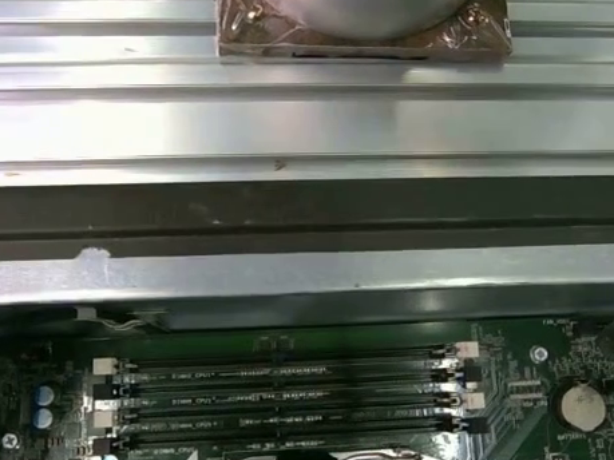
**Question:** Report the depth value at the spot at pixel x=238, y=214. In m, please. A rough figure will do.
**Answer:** That's 0.08 m.

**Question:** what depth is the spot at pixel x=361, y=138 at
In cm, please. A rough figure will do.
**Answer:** About 29 cm.

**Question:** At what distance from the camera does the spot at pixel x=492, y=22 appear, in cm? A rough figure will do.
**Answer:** I'd say 30 cm.

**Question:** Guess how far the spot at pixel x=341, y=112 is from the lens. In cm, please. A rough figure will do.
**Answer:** The camera is 29 cm from the spot at pixel x=341, y=112.

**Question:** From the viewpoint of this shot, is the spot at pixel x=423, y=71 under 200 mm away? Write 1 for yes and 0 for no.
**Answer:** 0

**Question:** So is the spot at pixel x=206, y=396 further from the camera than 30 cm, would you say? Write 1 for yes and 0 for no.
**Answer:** 0

